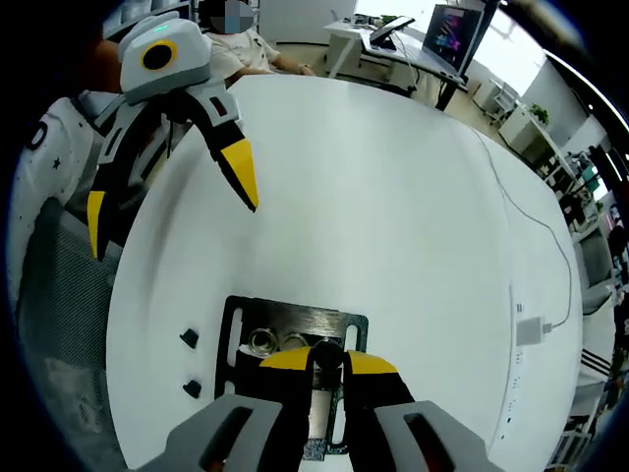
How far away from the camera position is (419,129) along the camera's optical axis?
0.328 meters

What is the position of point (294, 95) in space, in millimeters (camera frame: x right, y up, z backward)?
(-56, 299, -322)

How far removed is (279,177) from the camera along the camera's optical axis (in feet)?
0.795

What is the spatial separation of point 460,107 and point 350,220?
323.2 centimetres

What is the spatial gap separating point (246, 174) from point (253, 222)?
99 mm

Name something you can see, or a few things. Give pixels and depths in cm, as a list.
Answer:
- vials [263,340]: 13.5 cm
- stopper [326,355]: 11.8 cm

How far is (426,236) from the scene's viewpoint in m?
0.237

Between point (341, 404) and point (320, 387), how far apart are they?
0.185 ft

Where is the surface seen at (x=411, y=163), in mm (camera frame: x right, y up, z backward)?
(135, 133, -282)

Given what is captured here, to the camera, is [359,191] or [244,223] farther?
[359,191]

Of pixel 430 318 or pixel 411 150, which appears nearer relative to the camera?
pixel 430 318

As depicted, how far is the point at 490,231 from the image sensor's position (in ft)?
0.856

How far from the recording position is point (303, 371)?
3.01 inches

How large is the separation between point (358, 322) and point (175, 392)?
8.32 inches

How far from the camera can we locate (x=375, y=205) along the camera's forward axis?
0.244 metres

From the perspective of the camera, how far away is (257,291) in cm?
19.2

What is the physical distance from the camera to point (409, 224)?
0.788ft

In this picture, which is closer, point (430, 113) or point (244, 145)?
point (244, 145)
